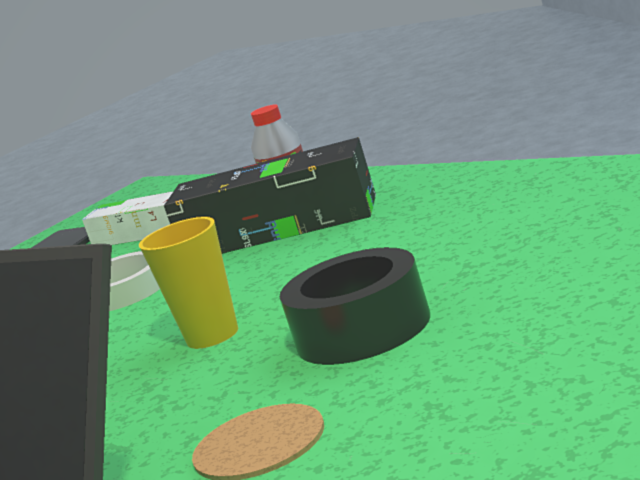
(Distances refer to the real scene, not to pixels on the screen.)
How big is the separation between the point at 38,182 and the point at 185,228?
4595mm

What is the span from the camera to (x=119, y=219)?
1.487m

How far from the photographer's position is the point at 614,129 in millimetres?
3896

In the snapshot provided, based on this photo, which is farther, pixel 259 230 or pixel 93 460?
pixel 259 230

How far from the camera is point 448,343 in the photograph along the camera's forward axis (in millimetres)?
980

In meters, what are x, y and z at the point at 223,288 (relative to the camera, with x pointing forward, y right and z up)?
(1.113, -0.081, -0.041)

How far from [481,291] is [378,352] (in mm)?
111

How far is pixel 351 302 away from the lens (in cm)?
98.3

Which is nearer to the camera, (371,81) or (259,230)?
(259,230)

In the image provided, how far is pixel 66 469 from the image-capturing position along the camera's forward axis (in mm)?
835

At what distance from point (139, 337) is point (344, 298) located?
10.71 inches

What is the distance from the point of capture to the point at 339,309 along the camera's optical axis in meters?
0.986

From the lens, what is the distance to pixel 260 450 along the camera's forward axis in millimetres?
897

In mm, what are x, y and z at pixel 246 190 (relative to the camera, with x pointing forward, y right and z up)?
(1324, -74, 50)

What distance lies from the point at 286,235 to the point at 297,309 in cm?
33.8

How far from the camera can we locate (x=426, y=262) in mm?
1153

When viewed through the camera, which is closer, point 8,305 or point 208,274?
point 8,305
